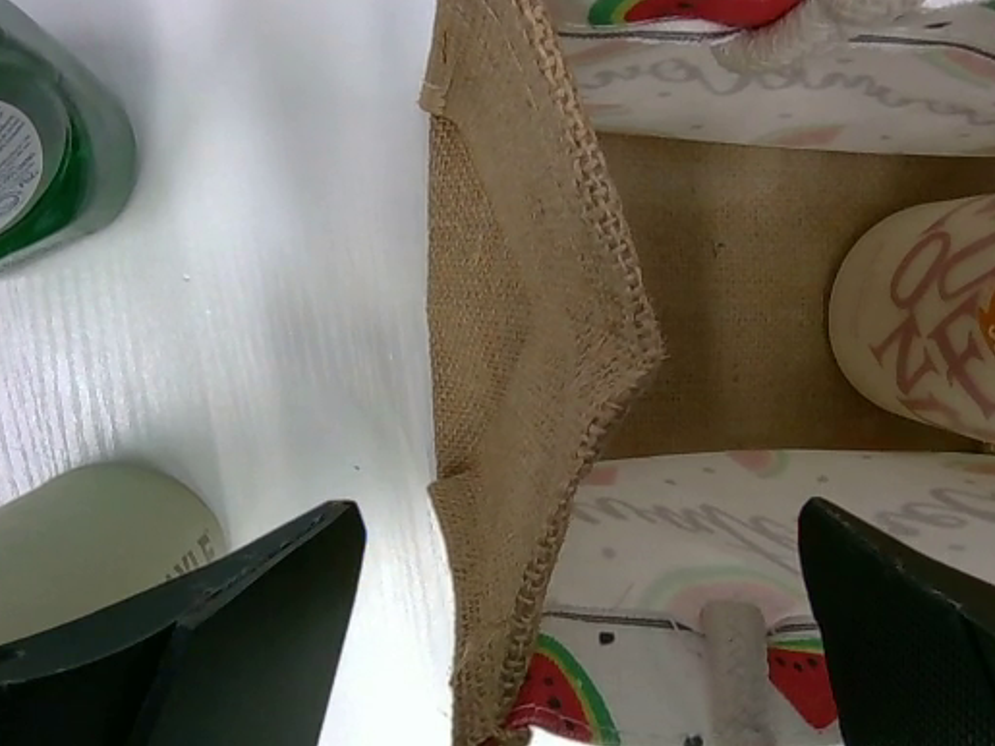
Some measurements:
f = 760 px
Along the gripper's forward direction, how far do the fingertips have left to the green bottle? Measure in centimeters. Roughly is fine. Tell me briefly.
Approximately 8 centimeters.
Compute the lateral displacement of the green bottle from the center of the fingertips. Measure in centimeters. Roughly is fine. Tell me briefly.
Looks like 12 centimeters to the left.
